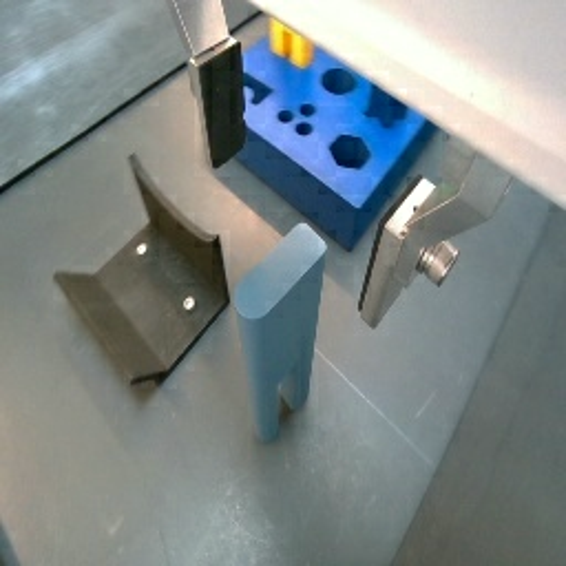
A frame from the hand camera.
Using depth, how far is the spot at pixel (x=85, y=113) from the spot at pixel (x=304, y=396)? Answer: 15.7 inches
Give me the depth of the spot at pixel (x=359, y=544). Answer: 9.8 inches
The spot at pixel (x=414, y=74) — depth? Answer: 3.1 inches
What's the as-the-crow-flies distance from the spot at pixel (x=359, y=544) to the spot at pixel (x=16, y=368)? Answer: 12.4 inches
The spot at pixel (x=16, y=368) — depth? Answer: 12.3 inches
depth from camera for the spot at pixel (x=304, y=396) Answer: 11.3 inches
How far is the spot at pixel (x=306, y=193) from where the picture was taken? Answer: 14.4 inches
Is the spot at pixel (x=374, y=116) at less than 25 inches from the camera? Answer: yes
